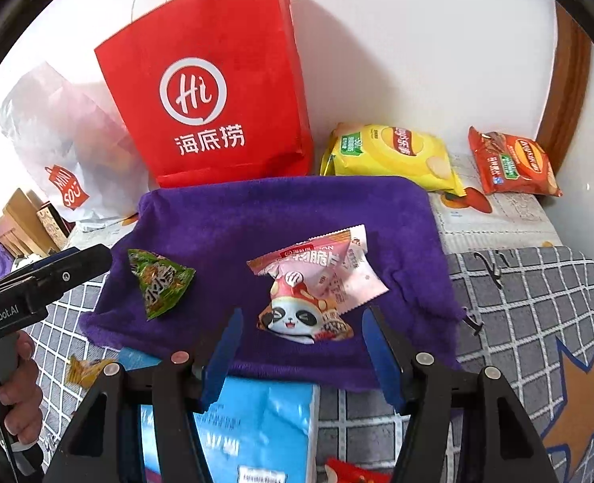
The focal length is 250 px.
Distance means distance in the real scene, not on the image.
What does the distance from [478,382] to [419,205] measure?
8.04 inches

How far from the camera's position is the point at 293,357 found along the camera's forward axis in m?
0.177

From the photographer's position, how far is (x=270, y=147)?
0.861ft

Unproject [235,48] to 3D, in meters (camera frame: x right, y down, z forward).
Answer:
(-0.060, -0.184, 0.175)

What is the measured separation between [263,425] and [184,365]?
72mm

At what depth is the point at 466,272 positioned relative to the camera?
0.196 metres

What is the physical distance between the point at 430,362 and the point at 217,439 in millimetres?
119

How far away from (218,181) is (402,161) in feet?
0.771

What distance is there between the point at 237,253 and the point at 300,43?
0.942ft

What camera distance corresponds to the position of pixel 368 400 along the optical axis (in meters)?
0.151

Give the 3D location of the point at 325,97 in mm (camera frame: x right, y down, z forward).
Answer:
(40, -210, 312)

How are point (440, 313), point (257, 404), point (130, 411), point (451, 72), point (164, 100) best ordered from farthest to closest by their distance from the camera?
point (451, 72)
point (164, 100)
point (440, 313)
point (257, 404)
point (130, 411)

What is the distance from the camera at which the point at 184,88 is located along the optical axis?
8.21 inches

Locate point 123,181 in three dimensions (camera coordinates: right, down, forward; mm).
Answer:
(-263, -93, 298)

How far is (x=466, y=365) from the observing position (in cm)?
14.8

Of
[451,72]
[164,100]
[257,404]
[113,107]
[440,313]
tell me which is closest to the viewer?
[257,404]

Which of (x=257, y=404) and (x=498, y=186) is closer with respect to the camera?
(x=257, y=404)

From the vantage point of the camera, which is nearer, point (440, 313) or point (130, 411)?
point (130, 411)

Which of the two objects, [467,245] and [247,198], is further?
[247,198]

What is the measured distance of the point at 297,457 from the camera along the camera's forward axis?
0.092 m

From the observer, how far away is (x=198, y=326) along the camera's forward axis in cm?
20.4

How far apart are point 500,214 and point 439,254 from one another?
6.77 inches

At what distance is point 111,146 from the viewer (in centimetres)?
26.5
